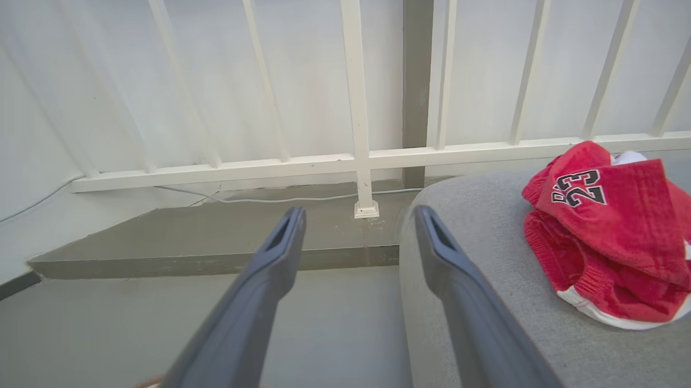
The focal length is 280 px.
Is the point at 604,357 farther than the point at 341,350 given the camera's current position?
No

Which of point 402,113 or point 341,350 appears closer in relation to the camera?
point 341,350

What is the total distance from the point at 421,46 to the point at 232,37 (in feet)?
1.804

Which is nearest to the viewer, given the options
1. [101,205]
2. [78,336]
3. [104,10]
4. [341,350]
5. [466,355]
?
[466,355]

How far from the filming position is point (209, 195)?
1.000 meters

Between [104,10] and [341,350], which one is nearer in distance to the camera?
[341,350]

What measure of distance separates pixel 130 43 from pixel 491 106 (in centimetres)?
113.8

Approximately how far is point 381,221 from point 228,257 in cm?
42.6

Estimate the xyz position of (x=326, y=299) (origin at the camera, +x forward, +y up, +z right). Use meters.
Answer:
(0.655, -0.255, -0.044)

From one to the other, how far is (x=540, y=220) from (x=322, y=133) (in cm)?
76.6

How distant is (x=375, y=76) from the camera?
33.55 inches

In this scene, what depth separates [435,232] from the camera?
0.298 feet

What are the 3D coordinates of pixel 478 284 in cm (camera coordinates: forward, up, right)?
(7.1, -2.4, 3.5)

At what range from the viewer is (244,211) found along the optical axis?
888 millimetres

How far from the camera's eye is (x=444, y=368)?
9.86 inches

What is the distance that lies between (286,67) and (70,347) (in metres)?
0.911

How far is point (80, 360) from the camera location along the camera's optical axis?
0.580 m

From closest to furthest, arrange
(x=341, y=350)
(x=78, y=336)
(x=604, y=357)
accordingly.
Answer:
(x=604, y=357) < (x=341, y=350) < (x=78, y=336)

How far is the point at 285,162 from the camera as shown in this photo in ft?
2.390

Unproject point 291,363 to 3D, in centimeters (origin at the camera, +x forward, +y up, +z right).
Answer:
(53.8, -33.9, -10.7)

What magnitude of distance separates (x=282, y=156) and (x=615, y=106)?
1.025m

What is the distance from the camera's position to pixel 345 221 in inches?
31.01

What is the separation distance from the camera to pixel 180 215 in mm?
904
